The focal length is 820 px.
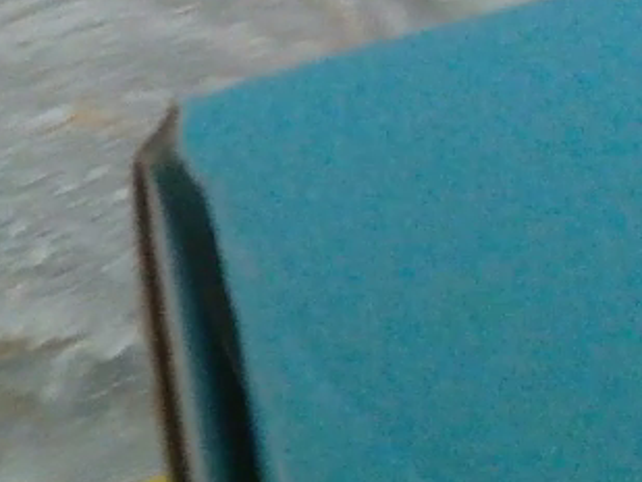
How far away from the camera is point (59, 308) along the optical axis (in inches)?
7.01

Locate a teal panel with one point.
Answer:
(557,314)

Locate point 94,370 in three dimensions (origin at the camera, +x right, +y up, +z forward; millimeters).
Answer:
(-51, -29, 183)

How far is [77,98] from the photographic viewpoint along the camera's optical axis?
17.8cm

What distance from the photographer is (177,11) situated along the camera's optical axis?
18.8cm

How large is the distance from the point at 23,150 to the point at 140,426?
0.068 meters

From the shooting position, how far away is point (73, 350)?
0.591ft

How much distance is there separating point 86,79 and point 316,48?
6.1 cm

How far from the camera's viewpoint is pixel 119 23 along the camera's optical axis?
0.181m

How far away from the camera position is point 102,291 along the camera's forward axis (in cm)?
18.3

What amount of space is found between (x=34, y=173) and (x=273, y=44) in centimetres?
6.7

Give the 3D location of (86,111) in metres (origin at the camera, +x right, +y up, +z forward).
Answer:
(-0.053, 0.029, 0.179)

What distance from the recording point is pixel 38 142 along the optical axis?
17.4 cm

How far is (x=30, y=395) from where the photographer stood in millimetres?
176
